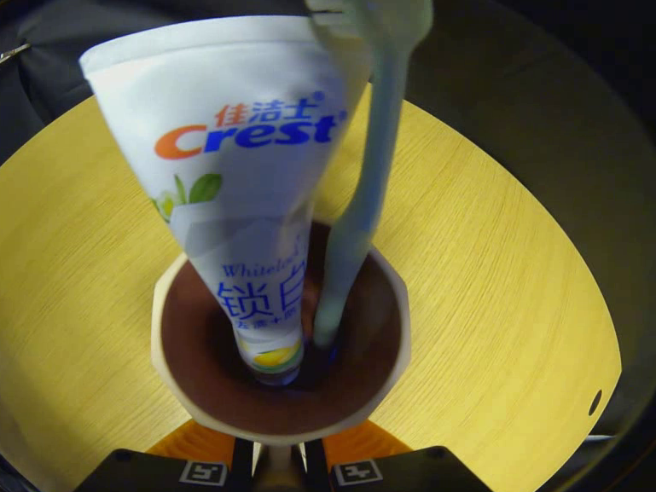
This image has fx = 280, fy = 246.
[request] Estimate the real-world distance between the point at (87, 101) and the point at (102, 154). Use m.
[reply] Around 0.21 metres, point to point.
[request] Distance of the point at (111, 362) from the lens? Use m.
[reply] Depth: 0.14 metres.
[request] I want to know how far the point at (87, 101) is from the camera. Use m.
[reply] Approximately 0.25 metres.
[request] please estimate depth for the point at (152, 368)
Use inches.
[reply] Looks like 6 inches.
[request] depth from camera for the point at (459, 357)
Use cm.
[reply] Estimated at 20 centimetres.
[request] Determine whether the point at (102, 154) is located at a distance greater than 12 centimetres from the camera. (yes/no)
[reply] Yes
